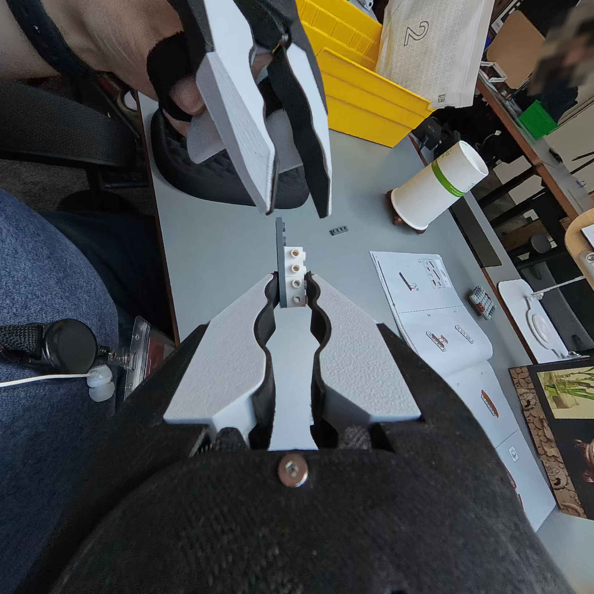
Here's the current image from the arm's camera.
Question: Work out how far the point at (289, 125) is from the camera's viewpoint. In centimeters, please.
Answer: 15.8 centimeters

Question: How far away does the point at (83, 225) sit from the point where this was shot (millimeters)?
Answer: 275 millimeters

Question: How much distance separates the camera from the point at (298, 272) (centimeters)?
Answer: 12.8 centimeters

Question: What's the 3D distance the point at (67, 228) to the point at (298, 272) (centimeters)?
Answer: 28.9 centimeters

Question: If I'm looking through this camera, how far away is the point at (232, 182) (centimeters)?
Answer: 27.0 centimeters

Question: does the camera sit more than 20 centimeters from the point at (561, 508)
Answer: yes

